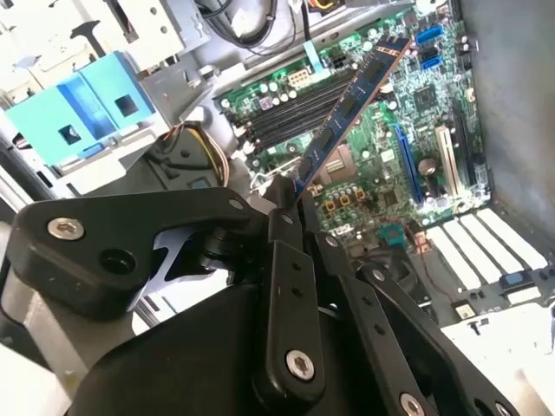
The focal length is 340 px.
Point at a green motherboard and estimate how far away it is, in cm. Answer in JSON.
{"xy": [408, 130], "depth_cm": 36.6}
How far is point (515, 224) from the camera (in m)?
0.37
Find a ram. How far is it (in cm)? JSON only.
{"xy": [351, 107], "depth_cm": 14.0}
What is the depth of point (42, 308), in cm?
6.5
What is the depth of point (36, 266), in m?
0.06
